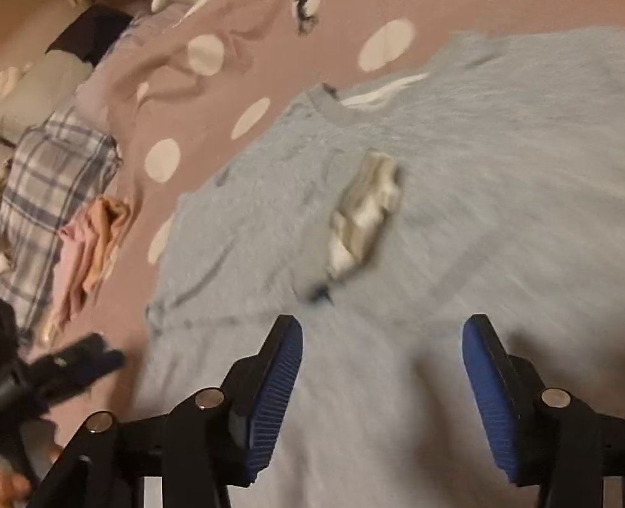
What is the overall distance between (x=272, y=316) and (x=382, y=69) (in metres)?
0.245

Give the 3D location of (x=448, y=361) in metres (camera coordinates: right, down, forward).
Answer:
(0.059, 0.049, 0.163)

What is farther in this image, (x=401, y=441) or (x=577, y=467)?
(x=401, y=441)

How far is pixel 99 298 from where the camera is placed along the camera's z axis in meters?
0.550

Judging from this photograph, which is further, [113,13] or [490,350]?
[113,13]

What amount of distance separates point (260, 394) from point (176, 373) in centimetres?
25.4

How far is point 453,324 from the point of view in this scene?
0.163m

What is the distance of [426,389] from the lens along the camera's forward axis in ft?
0.534

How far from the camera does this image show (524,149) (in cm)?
17.3

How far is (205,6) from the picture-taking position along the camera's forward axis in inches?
21.59

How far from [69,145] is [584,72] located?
116.7 centimetres

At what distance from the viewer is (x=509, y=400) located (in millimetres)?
75

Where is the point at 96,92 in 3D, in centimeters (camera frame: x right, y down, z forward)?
(-63.0, -42.3, 90.6)

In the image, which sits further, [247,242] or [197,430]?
[247,242]

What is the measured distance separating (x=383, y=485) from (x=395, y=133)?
226 mm

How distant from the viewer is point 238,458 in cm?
7.2

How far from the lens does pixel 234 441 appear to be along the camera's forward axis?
7.7 centimetres

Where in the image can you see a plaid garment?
(49, 183)

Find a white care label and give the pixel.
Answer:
[386, 93]
